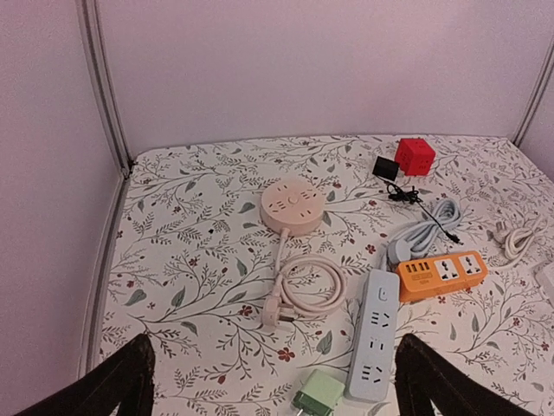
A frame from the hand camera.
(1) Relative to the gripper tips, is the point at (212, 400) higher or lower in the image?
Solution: In the image, the point at (212, 400) appears lower than the gripper tips.
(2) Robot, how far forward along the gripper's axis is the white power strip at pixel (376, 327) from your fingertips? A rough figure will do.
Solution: Approx. 16 cm.
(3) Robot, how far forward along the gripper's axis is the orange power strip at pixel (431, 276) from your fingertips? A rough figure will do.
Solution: Approx. 22 cm.
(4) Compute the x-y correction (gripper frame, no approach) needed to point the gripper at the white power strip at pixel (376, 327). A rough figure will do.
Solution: The in-plane displacement from the gripper axis to the white power strip at pixel (376, 327) amounts to 12 cm to the right and 18 cm down.
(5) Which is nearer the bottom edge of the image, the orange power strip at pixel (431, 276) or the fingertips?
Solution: The fingertips are nearer the bottom of the image than the orange power strip at pixel (431, 276).
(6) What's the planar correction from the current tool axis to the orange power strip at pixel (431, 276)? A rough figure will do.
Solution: The gripper should go 22 cm to the right and 16 cm down.
